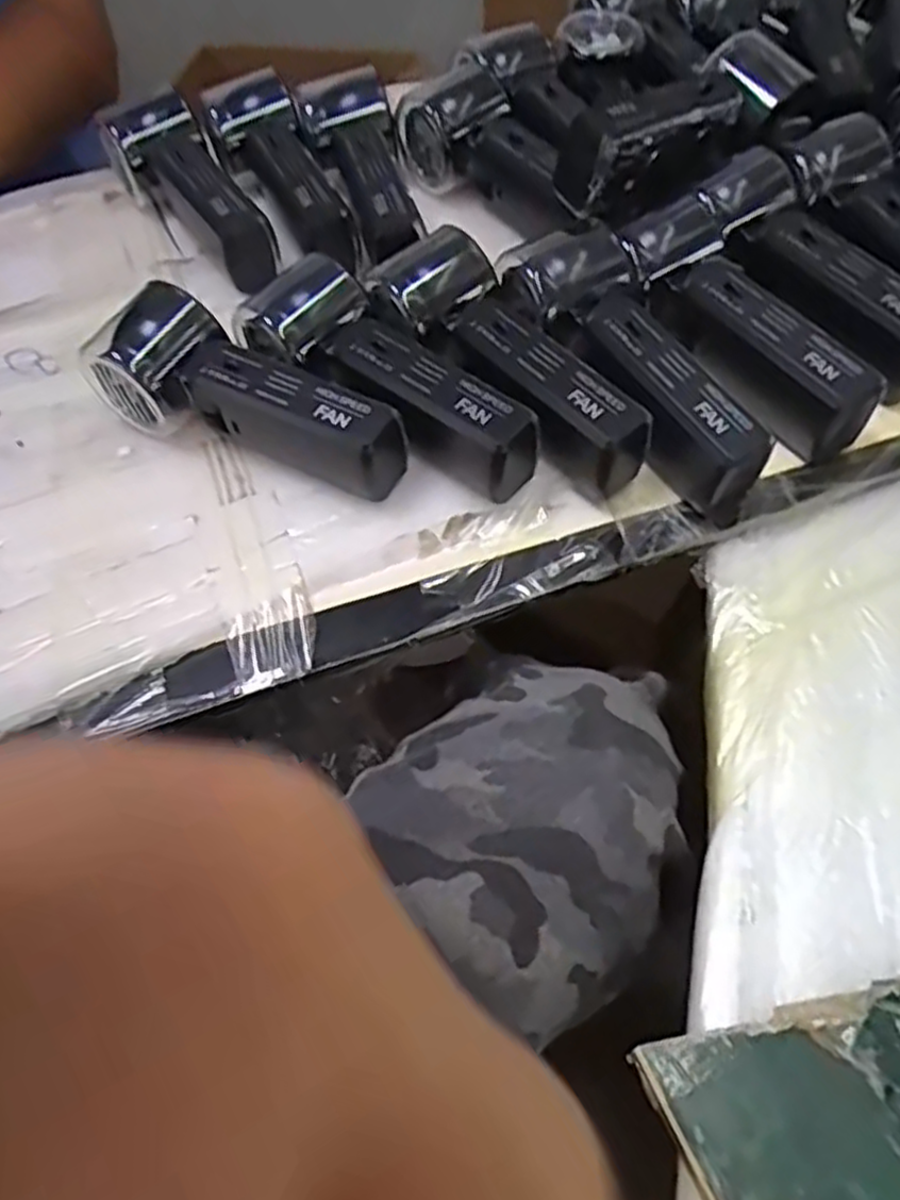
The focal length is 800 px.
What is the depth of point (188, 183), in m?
0.44
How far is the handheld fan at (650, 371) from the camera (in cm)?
37.7
